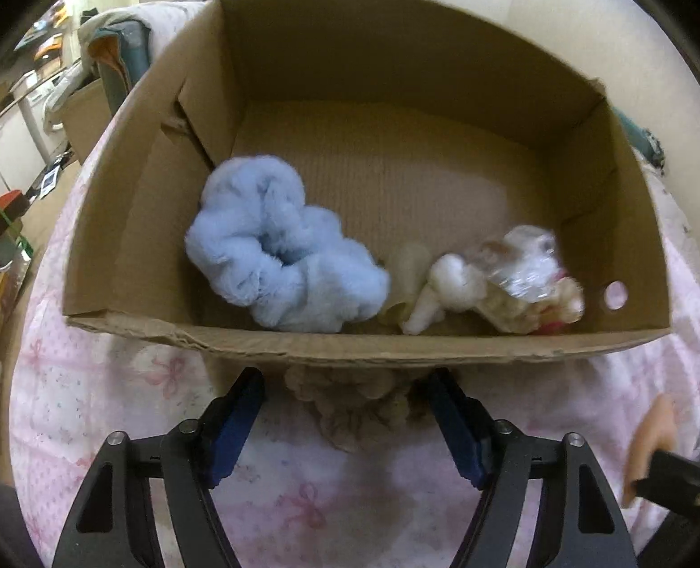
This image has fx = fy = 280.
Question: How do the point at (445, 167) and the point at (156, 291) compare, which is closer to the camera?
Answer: point at (156, 291)

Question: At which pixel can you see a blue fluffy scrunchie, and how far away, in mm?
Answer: (277, 256), 122 mm

